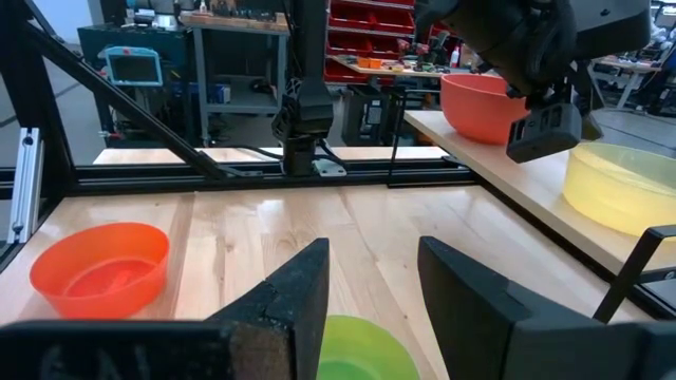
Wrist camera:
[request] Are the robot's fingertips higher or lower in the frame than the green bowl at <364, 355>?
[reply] higher
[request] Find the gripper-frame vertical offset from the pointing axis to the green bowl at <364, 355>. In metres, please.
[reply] down 0.185 metres
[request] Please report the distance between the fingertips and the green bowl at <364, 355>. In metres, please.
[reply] 0.229 metres
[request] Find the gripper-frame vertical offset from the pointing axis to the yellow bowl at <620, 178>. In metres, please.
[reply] down 0.031 metres
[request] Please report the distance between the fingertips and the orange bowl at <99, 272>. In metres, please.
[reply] 0.381 metres
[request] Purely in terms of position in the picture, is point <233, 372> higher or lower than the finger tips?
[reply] lower
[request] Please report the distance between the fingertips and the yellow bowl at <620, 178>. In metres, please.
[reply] 0.277 metres
